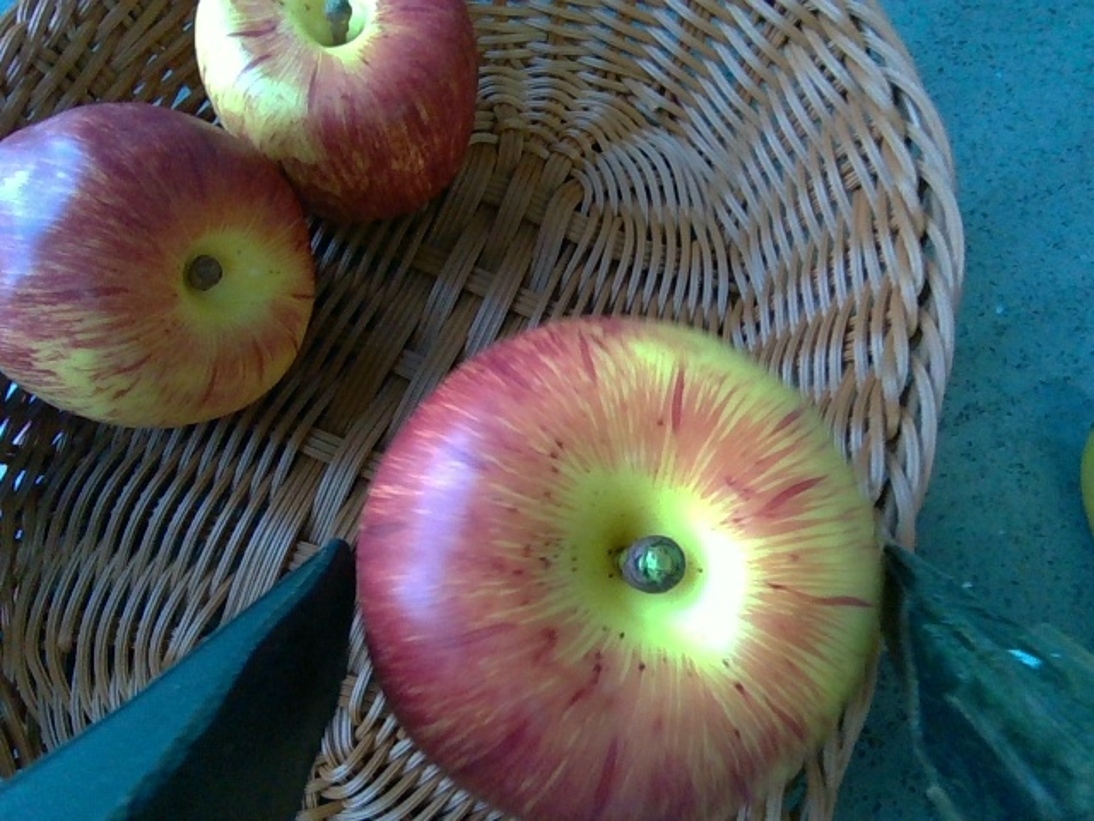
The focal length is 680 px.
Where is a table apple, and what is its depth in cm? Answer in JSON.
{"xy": [621, 546], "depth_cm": 8.1}
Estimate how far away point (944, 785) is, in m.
0.080
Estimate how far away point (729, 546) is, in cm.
8.0
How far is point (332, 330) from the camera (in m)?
0.200
